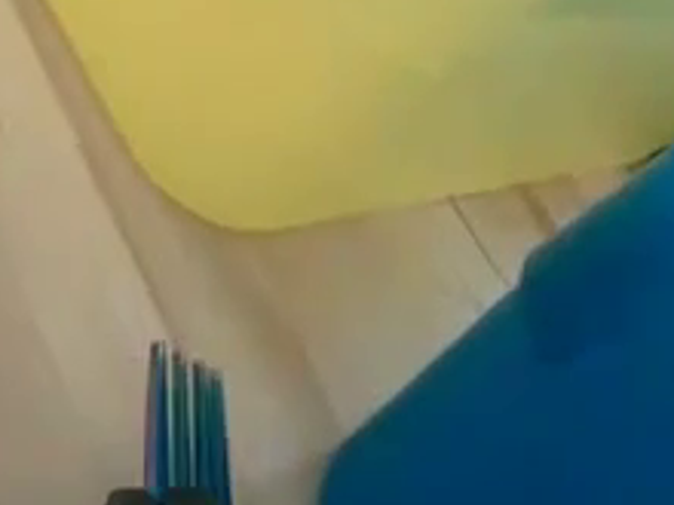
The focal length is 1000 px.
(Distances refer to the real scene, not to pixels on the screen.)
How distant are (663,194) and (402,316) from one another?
78 millimetres

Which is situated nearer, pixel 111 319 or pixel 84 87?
pixel 111 319

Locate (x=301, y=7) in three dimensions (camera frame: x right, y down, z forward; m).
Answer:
(-0.005, -0.030, 0.130)

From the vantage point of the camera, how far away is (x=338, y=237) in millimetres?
182

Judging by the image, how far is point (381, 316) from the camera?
0.582 feet

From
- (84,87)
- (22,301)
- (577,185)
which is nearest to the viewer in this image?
(22,301)

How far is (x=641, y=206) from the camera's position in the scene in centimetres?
10.9

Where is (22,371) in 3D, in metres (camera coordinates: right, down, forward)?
(-0.040, 0.015, 0.123)

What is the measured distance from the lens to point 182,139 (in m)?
0.151

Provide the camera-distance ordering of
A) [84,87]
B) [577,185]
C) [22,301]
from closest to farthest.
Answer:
[22,301] < [84,87] < [577,185]

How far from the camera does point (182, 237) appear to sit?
155 millimetres

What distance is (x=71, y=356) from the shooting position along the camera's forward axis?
5.09 inches

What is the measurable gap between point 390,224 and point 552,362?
0.280 ft

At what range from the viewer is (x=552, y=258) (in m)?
0.118

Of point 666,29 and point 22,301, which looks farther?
point 666,29

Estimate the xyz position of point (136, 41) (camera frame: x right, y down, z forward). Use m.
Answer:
(-0.030, -0.032, 0.151)

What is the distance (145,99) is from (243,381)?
0.045 meters

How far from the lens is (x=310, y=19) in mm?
131

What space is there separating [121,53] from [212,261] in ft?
0.115

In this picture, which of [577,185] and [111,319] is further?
[577,185]

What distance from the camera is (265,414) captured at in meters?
0.147

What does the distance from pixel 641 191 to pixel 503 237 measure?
107 millimetres
